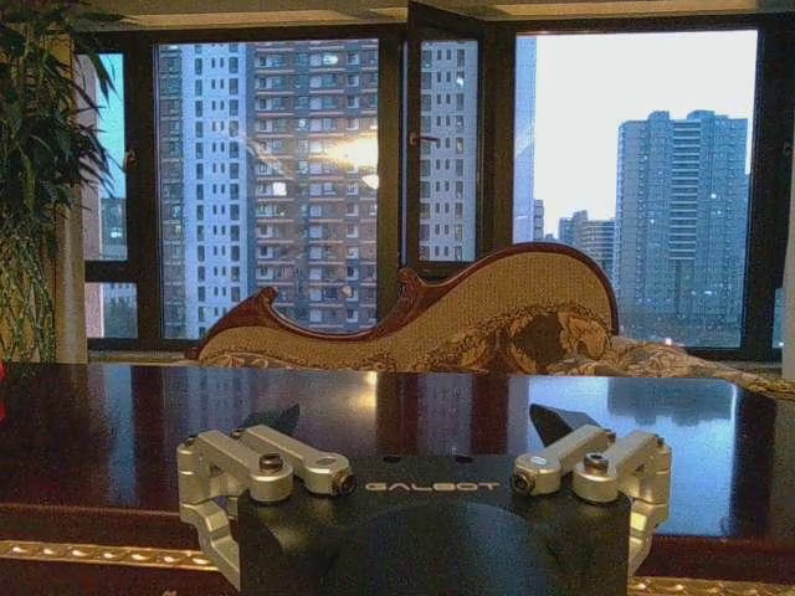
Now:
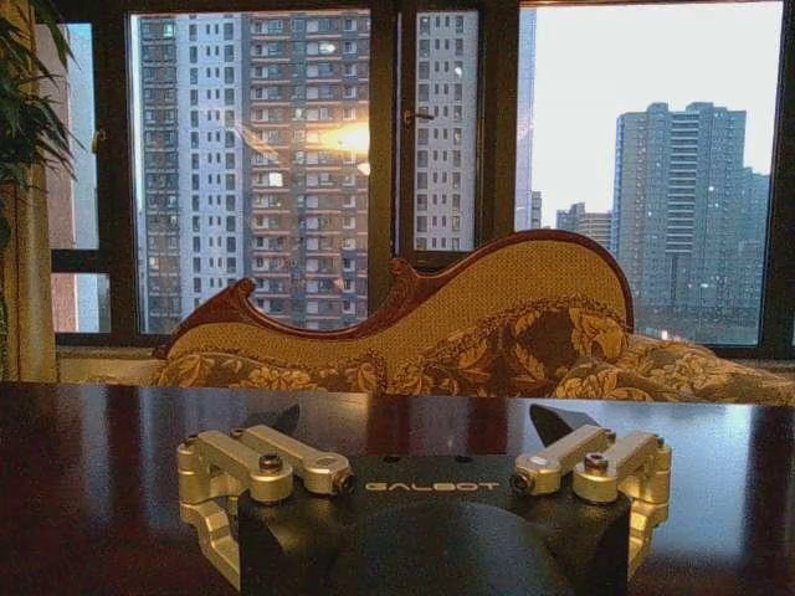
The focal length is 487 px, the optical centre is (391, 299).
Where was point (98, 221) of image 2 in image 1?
[127, 235]
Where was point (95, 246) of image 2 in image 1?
[122, 257]
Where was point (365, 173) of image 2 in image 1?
[370, 185]
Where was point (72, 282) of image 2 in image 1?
[99, 291]
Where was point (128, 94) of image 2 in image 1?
[150, 114]
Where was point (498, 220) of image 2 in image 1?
[499, 229]
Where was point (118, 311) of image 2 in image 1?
[142, 316]
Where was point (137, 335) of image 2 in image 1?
[160, 339]
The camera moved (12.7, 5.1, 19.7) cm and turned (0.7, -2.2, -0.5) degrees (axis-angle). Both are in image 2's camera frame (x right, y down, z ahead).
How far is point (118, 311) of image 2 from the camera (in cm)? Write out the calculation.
Match in image 1: (142, 316)
Lens distortion: small
With the camera's turn undone = (142, 316) rotated by (-0.7, 2.2, 0.5) degrees = (165, 320)
Shift in x = 165 - 118 = 47 px
Pixels from centre = 165 - 391 = -226 px
Depth = (focal length * move right - pixels from centre * move ahead) / shift = (487 * 12.7 - (-226) * 19.7) / 47 = (6184.9 - (-4452.2)) / 47 = 10637.1 / 47 = 226.3 cm
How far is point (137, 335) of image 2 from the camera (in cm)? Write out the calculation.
Match in image 1: (160, 339)
Lens distortion: small
With the camera's turn undone = (160, 339) rotated by (-0.7, 2.2, 0.5) degrees = (182, 342)
Shift in x = 182 - 137 = 45 px
Pixels from centre = 182 - 391 = -209 px
Depth = (focal length * move right - pixels from centre * move ahead) / shift = (487 * 12.7 - (-209) * 19.7) / 45 = (6184.9 - (-4117.3)) / 45 = 10302.2 / 45 = 228.9 cm
